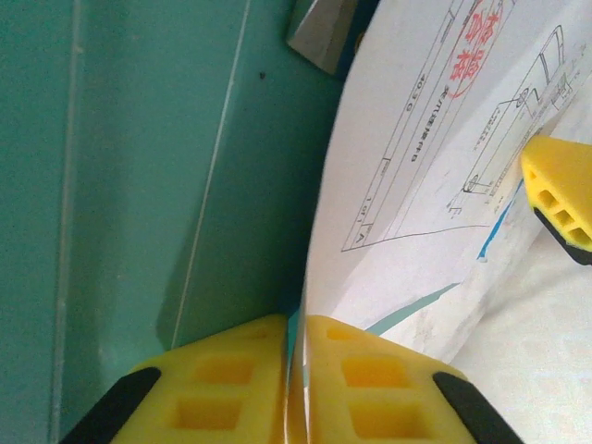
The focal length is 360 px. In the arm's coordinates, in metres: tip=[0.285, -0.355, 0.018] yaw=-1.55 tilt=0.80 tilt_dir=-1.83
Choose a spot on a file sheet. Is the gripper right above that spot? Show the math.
File sheet: pixel (416, 185)
Spot straight below the gripper: (284, 320)
Error right in the picture ≈ 0.053 m
Error up in the picture ≈ 0.020 m
Picture right, in the arm's axes = (cos(yaw), sin(yaw)) = (cos(-1.55), sin(-1.55)) = (0.021, -1.000)
Picture up, in the arm's axes = (-sin(yaw), cos(yaw)) = (1.000, 0.021)
Move = error right * picture right + error up * picture up = 0.053 * (0.021, -1.000) + 0.020 * (1.000, 0.021) = (0.021, -0.053) m
New position = tip + move = (0.285, -0.355) + (0.021, -0.053) = (0.306, -0.408) m
Length of the move = sqrt(0.021^2 + (-0.053)^2) = 0.057 m
Lined up (within 0.02 m)? 0.057 >= 0.02, so no
